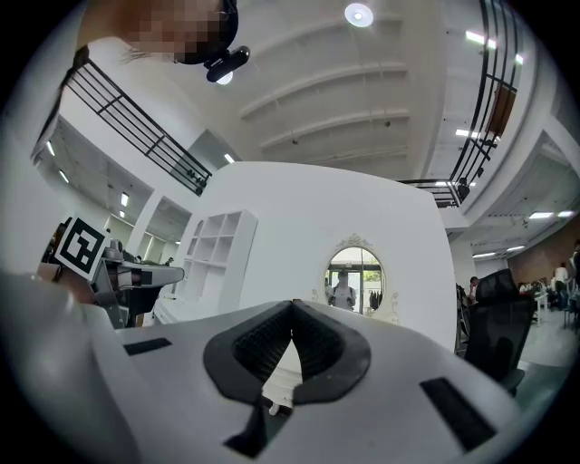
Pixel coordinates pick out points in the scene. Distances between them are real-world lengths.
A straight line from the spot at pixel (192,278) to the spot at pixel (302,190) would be 171cm long.
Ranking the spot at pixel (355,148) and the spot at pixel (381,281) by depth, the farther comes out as the spot at pixel (355,148).
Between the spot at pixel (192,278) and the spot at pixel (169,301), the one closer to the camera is the spot at pixel (169,301).
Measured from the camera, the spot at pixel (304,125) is 399cm away.
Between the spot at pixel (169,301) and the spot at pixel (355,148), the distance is 603cm.
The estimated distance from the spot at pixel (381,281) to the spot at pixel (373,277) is 6cm.
